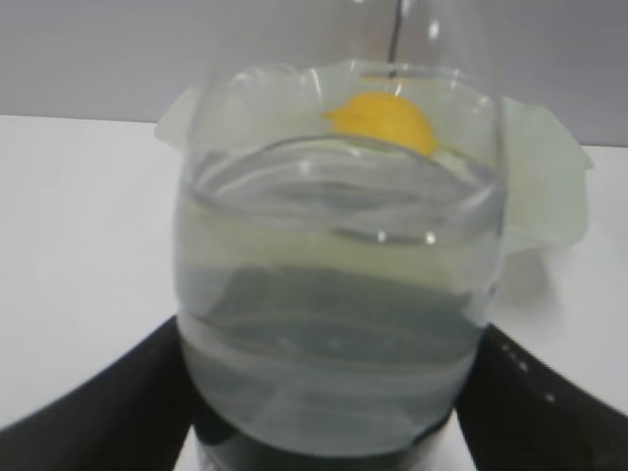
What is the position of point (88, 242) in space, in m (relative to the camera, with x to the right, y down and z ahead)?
(-0.108, 0.012, 0.232)

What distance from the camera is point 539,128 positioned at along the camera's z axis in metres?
0.261

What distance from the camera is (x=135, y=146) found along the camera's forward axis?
31.4 centimetres

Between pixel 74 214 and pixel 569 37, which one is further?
pixel 569 37

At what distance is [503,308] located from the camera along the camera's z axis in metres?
0.214

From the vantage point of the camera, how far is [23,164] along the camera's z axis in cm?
28.8

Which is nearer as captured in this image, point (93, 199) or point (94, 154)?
point (93, 199)

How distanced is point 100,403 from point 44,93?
332mm

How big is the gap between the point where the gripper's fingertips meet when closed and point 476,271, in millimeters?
136

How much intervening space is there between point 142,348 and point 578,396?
0.080 m

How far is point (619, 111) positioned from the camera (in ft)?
1.185

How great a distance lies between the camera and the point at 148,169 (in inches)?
11.51

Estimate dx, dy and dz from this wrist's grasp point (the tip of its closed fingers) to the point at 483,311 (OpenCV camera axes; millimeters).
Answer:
(72, 9, 92)

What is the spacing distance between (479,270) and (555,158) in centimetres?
6.8

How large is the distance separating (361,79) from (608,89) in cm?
18.0

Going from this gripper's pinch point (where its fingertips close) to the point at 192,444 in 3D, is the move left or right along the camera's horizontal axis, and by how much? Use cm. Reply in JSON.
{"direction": "left", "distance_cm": 4.1}

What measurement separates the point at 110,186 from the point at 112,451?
22.3 cm

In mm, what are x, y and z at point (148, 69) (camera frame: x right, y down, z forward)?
(-115, -103, 337)

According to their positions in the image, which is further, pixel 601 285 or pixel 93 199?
pixel 93 199

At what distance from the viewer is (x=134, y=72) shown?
0.338 meters

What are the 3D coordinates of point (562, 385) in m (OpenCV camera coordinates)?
(0.043, 0.029, 0.085)

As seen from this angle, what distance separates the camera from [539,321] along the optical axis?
0.209m

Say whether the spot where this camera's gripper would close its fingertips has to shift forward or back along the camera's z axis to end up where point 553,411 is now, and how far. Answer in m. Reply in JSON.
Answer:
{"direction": "back", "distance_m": 0.044}

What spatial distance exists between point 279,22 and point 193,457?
10.51 inches

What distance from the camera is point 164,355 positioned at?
96 millimetres

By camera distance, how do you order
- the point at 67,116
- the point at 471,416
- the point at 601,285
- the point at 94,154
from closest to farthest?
1. the point at 471,416
2. the point at 601,285
3. the point at 94,154
4. the point at 67,116

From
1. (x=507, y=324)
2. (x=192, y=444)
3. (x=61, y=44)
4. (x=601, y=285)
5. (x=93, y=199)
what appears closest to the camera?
(x=192, y=444)
